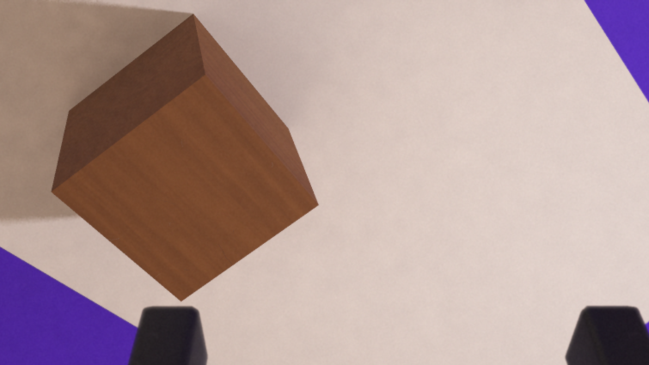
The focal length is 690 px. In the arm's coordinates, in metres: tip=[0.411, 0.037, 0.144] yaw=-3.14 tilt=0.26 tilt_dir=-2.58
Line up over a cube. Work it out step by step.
Cube: pixel (181, 162)
Where the gripper would land: (265, 47)
Error right in the picture ≈ -0.034 m
Error up in the picture ≈ -0.013 m
Picture right, in the arm's axes = (cos(yaw), sin(yaw)) = (cos(-3.14), sin(-3.14)) = (-1.000, -0.002)
Picture up, in the arm's axes = (-sin(yaw), cos(yaw)) = (0.002, -1.000)
Move = error right · picture right + error up · picture up = -0.034 · (-1.000, -0.002) + (-0.013) · (0.002, -1.000) = (0.034, 0.013) m
New position = tip + move = (0.411, 0.037) + (0.034, 0.013) = (0.445, 0.050) m
Length of the move = √(0.034² + 0.013²) = 0.036 m
Lined up before moving (within 0.02 m)? 0.036 ≥ 0.02, so no
